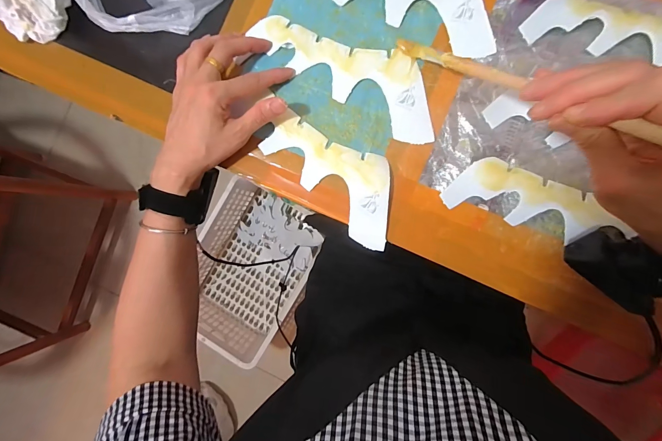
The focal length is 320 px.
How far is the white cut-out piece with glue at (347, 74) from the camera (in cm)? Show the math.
Opposite edges: (255, 23), (434, 138)
True span ≈ 21.7 cm
Span in the image = √((434 − 255)² + (138 − 23)²) = 213 px
Depth = focal length × true span / span in the image = 320 × 21.7 / 213 = 32.6 cm
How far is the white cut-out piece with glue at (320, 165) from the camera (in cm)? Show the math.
Opposite edges: (273, 122), (386, 229)
True span ≈ 15.9 cm
Span in the image = √((386 − 273)² + (229 − 122)²) = 156 px
Depth = focal length × true span / span in the image = 320 × 15.9 / 156 = 32.6 cm
